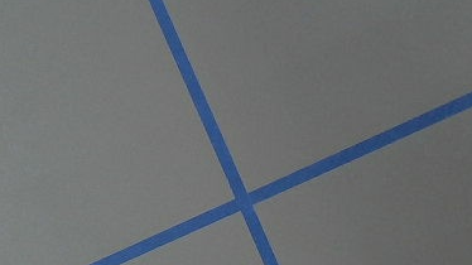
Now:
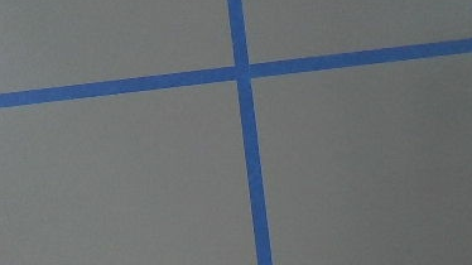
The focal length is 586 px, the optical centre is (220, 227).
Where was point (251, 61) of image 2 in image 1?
[249, 189]
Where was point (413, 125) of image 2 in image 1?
[415, 201]
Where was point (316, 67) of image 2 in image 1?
[309, 176]
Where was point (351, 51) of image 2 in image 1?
[336, 151]
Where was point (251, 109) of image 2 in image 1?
[263, 231]
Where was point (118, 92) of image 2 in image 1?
[143, 252]
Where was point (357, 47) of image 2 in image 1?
[341, 146]
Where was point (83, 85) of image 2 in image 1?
[112, 255]
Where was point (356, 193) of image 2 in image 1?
out of view
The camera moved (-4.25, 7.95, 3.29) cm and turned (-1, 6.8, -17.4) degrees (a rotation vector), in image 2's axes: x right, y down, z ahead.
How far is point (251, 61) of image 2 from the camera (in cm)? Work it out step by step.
Match in image 1: (249, 189)
Lens distortion: small
Corrected for the turn = (249, 189) rotated by (1, -6.8, 17.4) degrees = (192, 179)
Shift in y = 179 - 61 = 118 px
Pixels from centre = 179 - 227 = -48 px
Depth = (focal length * move down - pixels from centre * move ahead) / shift = (586 * 7.95 - (-48) * 3.29) / 118 = (4658.7 - (-157.92)) / 118 = 4816.62 / 118 = 40.8 cm
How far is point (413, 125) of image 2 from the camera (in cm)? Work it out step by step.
Match in image 1: (415, 201)
Lens distortion: small
Corrected for the turn = (415, 201) rotated by (1, -6.8, 17.4) degrees = (342, 239)
Shift in y = 239 - 125 = 114 px
Pixels from centre = 239 - 227 = 12 px
Depth = (focal length * move down - pixels from centre * move ahead) / shift = (586 * 7.95 - 12 * 3.29) / 114 = (4658.7 - 39.48) / 114 = 4619.22 / 114 = 40.5 cm
